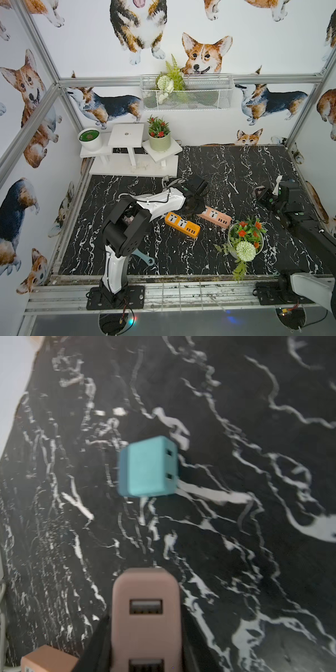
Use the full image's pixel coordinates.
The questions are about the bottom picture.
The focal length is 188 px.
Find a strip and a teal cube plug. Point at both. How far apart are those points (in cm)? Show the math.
Strip: at (48, 658), depth ≈ 24.2 cm
Teal cube plug: at (149, 467), depth ≈ 14.9 cm
Offset across the image ≈ 24.8 cm
Depth offset = 24.2 - 14.9 = 9.3 cm
Total distance = √(offset across the image² + depth offset²) = √(24.8² + 9.3²) = 26.5 cm
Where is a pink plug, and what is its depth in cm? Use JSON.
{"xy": [146, 618], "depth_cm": 7.2}
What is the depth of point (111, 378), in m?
0.225
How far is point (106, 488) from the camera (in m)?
0.219
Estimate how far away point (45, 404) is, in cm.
32.8
